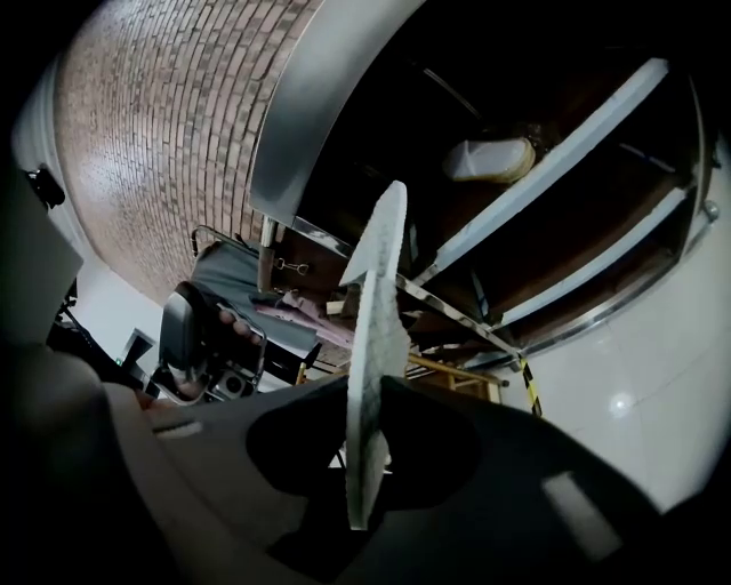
The point at (272, 227) and the point at (512, 195): which is further from the camera? Answer: point at (272, 227)
The point at (244, 330) and the point at (528, 301): which is further from the camera? Answer: point at (528, 301)
The point at (292, 269) and the point at (254, 229): which is further from the camera? Answer: point at (254, 229)
Give the depth of the point at (449, 221) relative to the camera. I need it in cm. A rough figure will do. Just the number. Answer: 30
